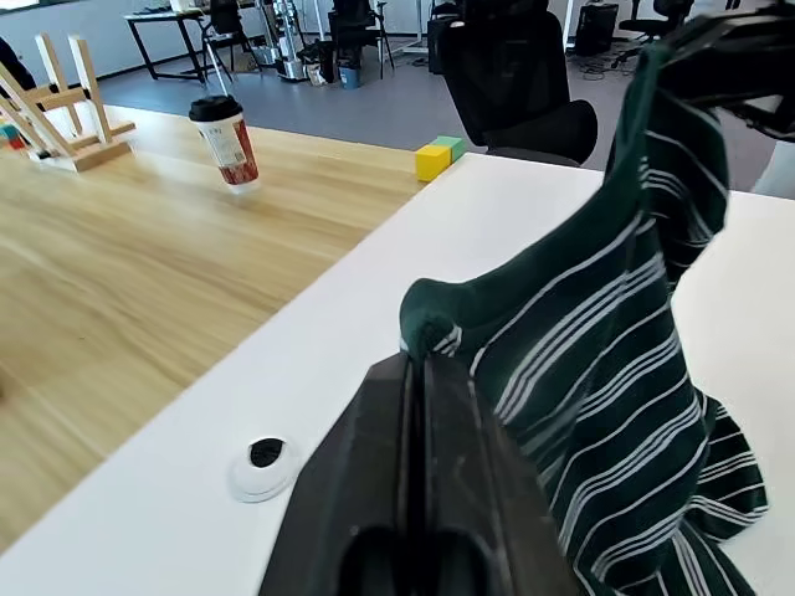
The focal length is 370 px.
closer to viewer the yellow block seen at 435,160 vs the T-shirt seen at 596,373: The T-shirt
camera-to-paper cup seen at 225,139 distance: 23 inches
